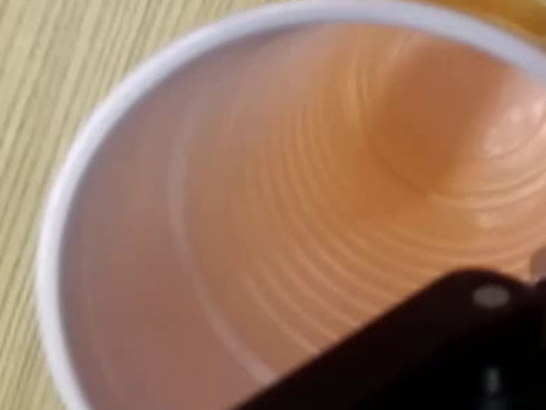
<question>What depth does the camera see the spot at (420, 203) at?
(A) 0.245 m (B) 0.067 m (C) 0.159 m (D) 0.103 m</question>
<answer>A</answer>
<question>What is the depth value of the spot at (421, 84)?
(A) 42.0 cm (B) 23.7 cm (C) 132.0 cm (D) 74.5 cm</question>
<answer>B</answer>
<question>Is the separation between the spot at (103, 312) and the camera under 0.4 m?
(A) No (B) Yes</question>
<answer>B</answer>
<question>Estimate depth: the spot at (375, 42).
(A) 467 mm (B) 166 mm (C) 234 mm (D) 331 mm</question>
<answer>C</answer>
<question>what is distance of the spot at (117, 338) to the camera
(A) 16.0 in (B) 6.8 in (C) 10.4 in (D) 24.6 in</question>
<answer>B</answer>
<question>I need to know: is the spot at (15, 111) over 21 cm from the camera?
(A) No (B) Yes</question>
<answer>B</answer>
